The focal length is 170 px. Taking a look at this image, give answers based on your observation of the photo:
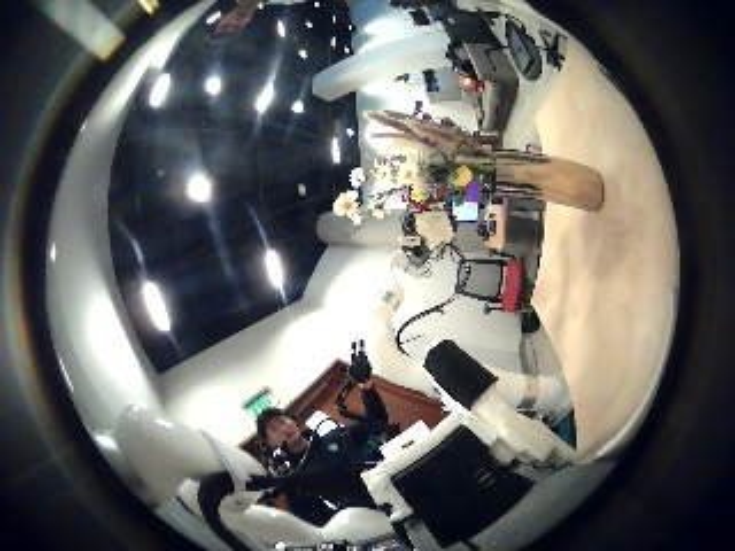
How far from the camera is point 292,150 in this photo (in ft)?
8.639

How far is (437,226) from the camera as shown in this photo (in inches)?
18.34

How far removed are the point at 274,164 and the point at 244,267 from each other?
1776mm

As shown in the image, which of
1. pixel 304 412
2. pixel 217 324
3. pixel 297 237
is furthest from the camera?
pixel 297 237

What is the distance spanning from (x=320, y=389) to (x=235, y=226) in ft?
8.299

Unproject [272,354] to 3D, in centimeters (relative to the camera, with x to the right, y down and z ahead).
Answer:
(-130.0, 121.7, 224.2)

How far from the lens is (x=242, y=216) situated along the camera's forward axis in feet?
7.409

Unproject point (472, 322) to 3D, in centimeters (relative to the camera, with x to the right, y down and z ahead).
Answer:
(126.9, 58.6, 176.0)

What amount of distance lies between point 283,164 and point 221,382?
3.498 meters

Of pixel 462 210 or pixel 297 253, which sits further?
pixel 297 253

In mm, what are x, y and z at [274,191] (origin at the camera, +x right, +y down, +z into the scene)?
(-1457, -1342, 2606)

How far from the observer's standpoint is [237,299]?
97.71 inches

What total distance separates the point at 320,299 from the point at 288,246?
1.152 meters

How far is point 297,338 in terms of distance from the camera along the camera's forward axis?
2.556 meters

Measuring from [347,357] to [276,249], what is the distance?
7.038ft

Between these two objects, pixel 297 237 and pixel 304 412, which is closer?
pixel 304 412

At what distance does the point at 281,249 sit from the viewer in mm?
2983

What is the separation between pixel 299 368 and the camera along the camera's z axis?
2056 millimetres

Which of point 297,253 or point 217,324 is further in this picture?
point 297,253

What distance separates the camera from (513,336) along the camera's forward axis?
1.478 m

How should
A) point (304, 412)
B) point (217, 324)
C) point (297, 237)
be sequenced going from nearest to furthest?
point (304, 412), point (217, 324), point (297, 237)

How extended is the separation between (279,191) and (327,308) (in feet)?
7.235

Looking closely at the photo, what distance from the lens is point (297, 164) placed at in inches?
110.41
